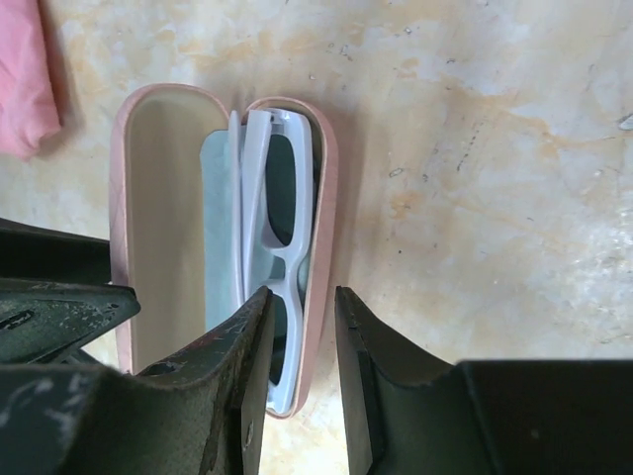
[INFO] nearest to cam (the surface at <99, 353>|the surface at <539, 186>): the surface at <539, 186>
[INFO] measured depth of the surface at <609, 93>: 13.5 cm
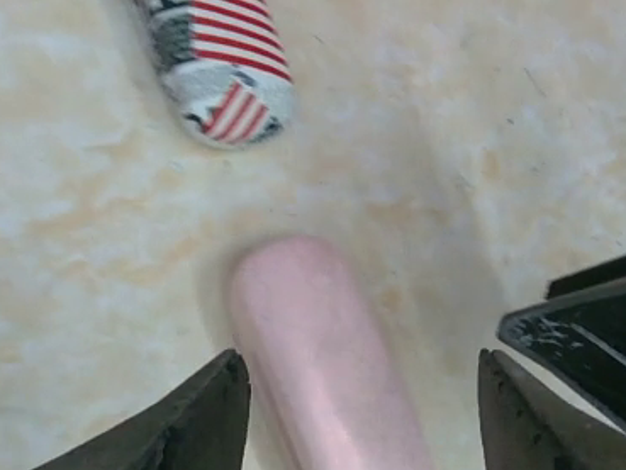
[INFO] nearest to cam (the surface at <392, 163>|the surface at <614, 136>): the surface at <392, 163>
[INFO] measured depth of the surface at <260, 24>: 33.2 cm
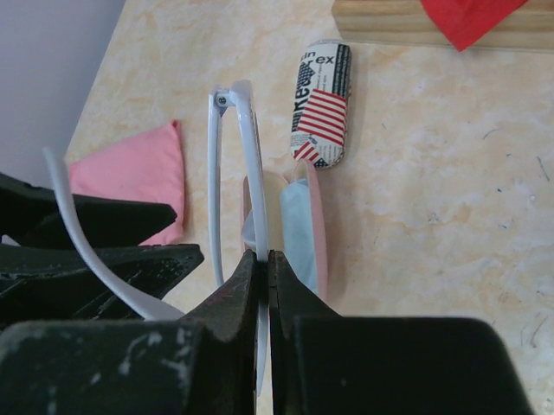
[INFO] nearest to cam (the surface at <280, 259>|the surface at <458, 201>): the surface at <280, 259>
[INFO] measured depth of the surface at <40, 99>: 63.7 cm
